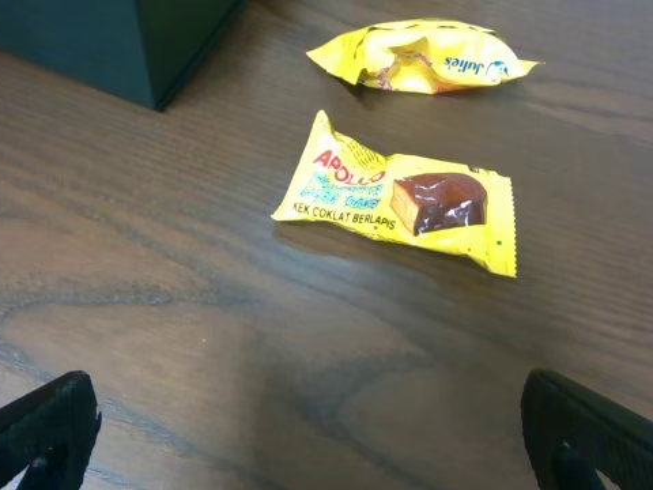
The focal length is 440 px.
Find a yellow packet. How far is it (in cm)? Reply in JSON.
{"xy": [425, 203], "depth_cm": 19.5}
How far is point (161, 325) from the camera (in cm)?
17.8
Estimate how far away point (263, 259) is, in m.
0.198
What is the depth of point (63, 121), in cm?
21.8
